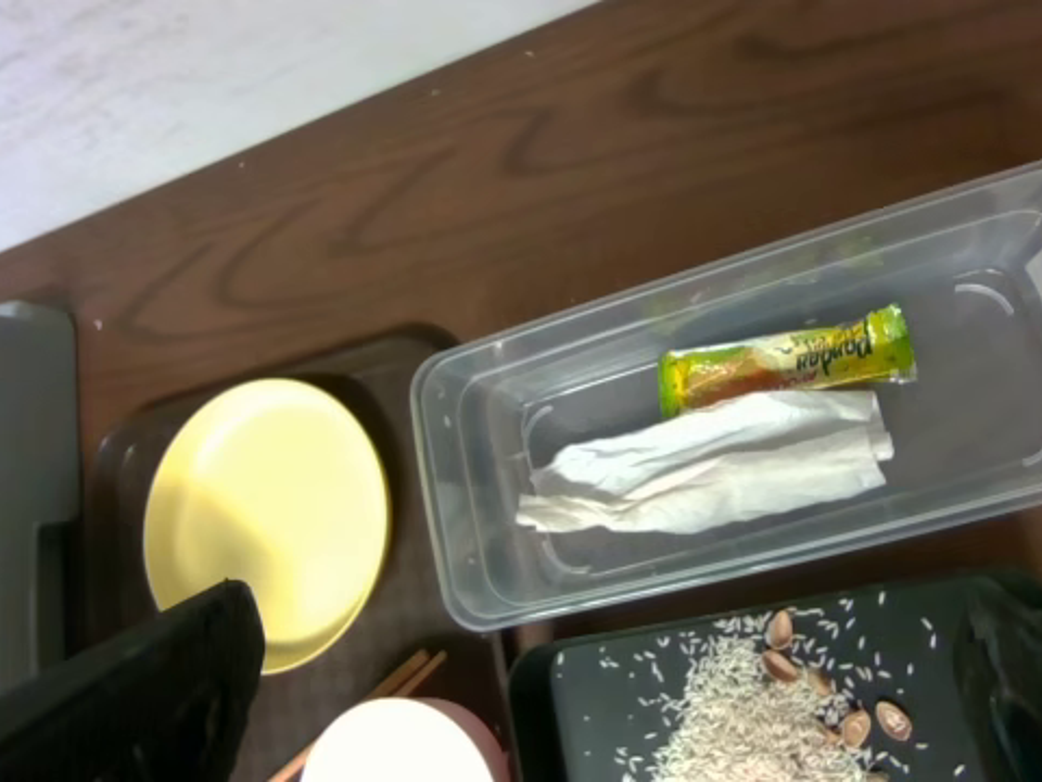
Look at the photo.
Operator: If I pad the canvas so the white napkin at (771, 452) ends up centred, which side needs no padding, right or left?
Robot: left
Operator: If the photo were rotated 180 degrees, which side would the yellow-green wrapper end up on, right or left?
Robot: left
